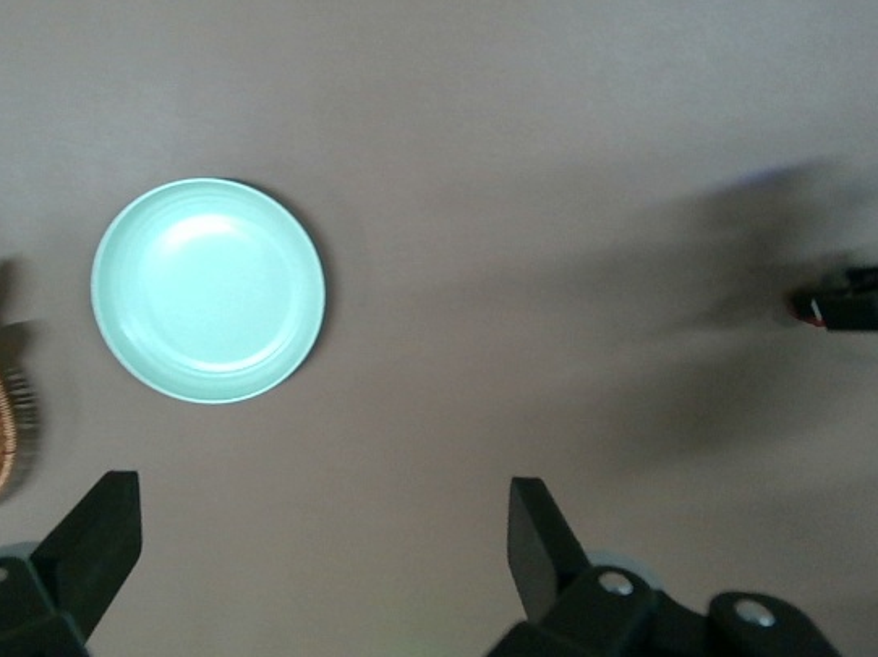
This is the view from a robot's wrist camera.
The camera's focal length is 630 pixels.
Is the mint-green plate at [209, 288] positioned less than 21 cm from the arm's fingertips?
No
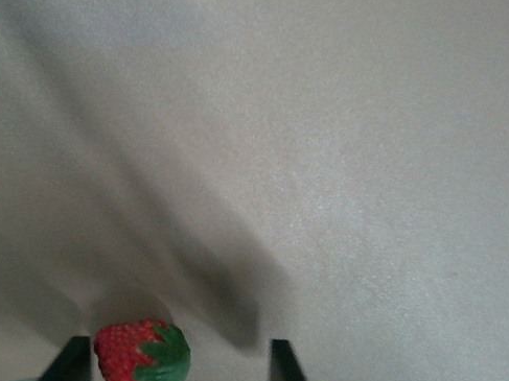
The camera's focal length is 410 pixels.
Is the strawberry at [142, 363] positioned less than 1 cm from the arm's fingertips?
No
